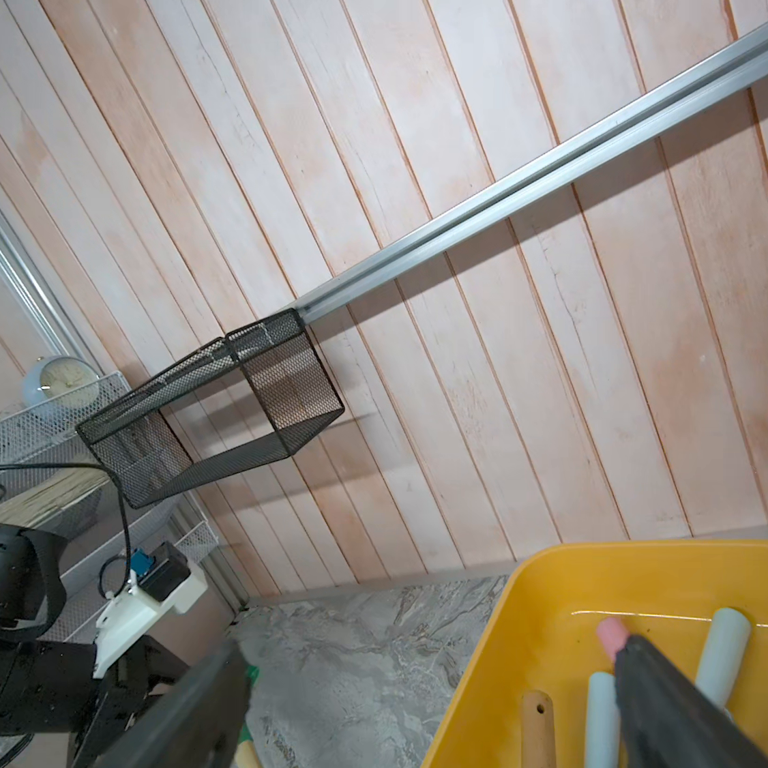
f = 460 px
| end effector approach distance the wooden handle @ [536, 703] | 5.6 in |
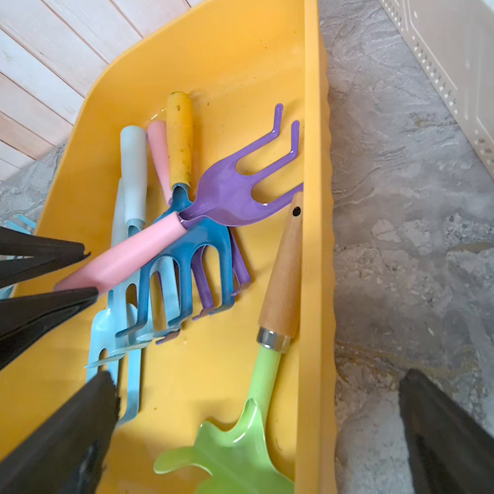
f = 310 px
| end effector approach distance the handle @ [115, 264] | 4.5 in |
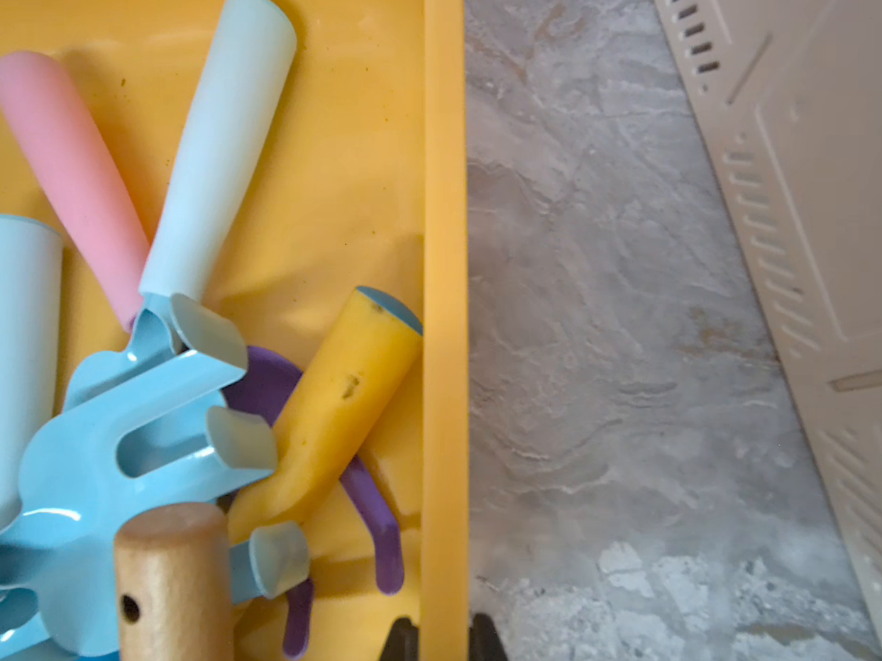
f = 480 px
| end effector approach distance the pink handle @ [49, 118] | 3.8 in |
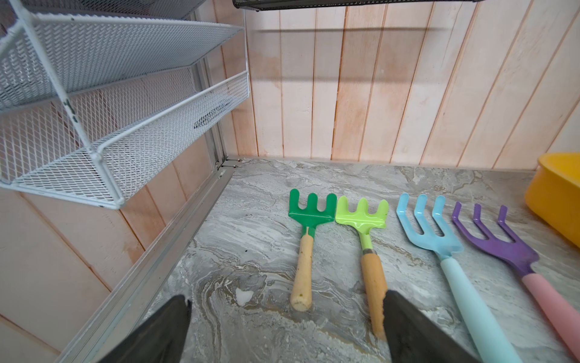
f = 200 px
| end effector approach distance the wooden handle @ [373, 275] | 3.7 in |
